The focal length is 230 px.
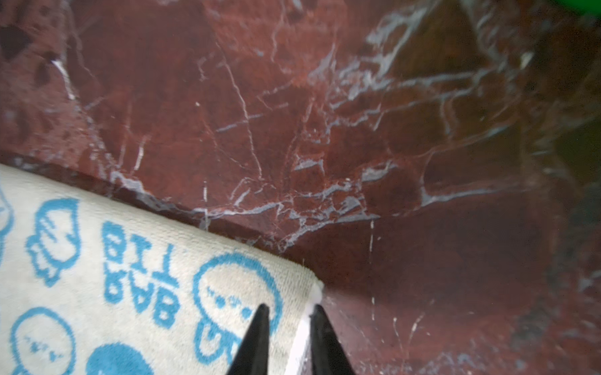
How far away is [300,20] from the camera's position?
0.398ft

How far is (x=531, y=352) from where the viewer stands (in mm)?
116

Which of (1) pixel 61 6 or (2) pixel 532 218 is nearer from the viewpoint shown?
(2) pixel 532 218

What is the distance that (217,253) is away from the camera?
120mm

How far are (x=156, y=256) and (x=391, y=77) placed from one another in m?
0.155

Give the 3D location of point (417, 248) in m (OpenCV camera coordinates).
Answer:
(0.059, 0.029, 0.119)

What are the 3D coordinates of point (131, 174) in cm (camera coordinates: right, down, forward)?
(-10.5, -0.7, 13.4)

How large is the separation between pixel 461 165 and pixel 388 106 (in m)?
0.045

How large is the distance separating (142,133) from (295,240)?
111 mm

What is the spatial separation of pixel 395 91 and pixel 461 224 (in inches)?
2.77

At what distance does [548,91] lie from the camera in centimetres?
11.2

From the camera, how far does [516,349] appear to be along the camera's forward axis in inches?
4.59

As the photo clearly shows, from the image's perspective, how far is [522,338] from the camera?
0.116 metres

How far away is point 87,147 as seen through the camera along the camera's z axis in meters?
0.137

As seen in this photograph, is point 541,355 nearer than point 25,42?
Yes

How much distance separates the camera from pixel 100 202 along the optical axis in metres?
0.127

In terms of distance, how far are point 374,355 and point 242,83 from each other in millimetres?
156

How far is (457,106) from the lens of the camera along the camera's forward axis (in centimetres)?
11.6

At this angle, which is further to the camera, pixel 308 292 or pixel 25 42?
pixel 25 42

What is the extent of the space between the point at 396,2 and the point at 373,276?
0.432ft

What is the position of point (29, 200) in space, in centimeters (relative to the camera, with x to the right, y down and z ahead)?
(-16.9, 0.7, 13.1)
